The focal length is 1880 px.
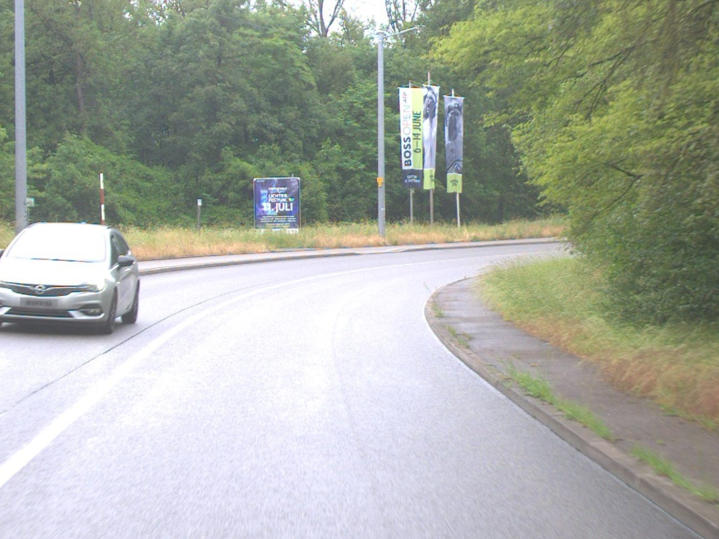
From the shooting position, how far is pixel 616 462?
12887mm

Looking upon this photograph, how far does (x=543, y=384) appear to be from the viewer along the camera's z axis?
718 inches

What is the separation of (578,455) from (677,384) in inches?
102

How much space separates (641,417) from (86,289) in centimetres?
1173

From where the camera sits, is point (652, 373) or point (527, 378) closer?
point (652, 373)

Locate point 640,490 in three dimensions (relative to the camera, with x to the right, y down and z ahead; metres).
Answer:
(1.77, 1.38, 11.94)

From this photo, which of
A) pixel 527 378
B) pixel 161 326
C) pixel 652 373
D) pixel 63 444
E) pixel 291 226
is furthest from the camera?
pixel 291 226

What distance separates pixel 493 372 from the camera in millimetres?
21997

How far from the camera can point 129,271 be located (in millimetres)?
25909

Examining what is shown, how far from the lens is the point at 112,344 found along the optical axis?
2335cm

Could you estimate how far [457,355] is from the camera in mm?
24695

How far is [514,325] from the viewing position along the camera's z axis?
30.2m

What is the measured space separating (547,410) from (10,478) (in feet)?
21.1

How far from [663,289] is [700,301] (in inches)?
140

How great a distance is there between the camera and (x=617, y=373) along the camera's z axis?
1940 cm

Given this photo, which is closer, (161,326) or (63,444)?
(63,444)

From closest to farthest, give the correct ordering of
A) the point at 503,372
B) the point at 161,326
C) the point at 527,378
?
the point at 527,378
the point at 503,372
the point at 161,326

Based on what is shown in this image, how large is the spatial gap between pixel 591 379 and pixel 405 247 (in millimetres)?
54821

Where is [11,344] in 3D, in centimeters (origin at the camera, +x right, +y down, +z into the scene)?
(-417, 89, 2250)

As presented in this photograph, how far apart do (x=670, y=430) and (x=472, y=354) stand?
10.2 meters

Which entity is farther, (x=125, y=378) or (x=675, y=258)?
(x=675, y=258)

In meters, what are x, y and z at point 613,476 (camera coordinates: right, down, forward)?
(1.66, 1.34, 12.39)

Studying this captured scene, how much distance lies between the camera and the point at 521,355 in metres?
23.3
